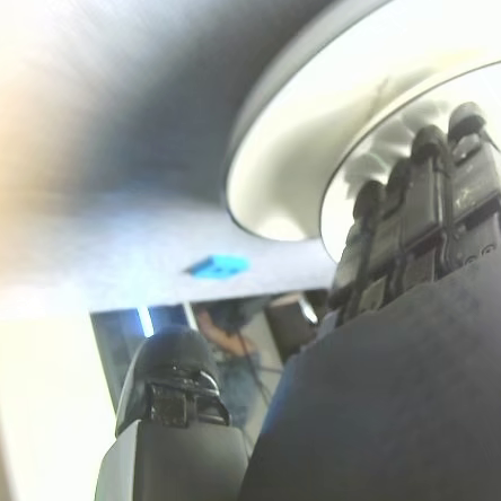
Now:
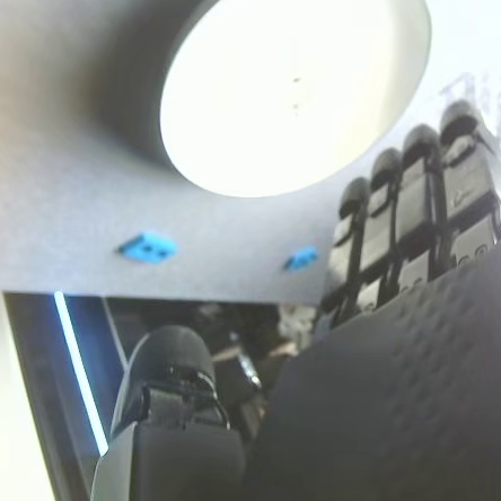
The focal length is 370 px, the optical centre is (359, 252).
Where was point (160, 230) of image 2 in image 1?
[231, 250]
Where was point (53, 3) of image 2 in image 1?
[57, 23]
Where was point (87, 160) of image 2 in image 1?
[142, 203]
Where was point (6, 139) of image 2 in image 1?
[33, 198]
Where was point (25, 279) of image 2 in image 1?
[88, 305]
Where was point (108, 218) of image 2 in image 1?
[173, 248]
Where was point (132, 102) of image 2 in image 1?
[194, 137]
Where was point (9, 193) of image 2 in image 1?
[52, 245]
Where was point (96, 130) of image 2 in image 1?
[149, 173]
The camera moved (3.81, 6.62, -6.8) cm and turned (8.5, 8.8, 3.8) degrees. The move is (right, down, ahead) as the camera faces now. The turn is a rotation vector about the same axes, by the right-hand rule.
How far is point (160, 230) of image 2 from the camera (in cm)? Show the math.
In image 1: (231, 250)
Lens distortion: small
Corrected for the turn = (231, 250) rotated by (-8.5, -8.8, -3.8) degrees = (163, 318)
Shift in y = 318 - 230 = 88 px
Pixels from centre = 318 - 252 = 66 px
Depth = (focal length · move down - pixels from centre · move ahead) / shift = (370 · 6.62 - 66 · (-6.8)) / 88 = (2449.4 - (-448.8)) / 88 = 2898.2 / 88 = 32.9 cm
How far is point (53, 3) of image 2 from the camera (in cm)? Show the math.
In image 1: (57, 23)
Lens distortion: too large to triangulate
Depth by eye ≈ 15.0 cm
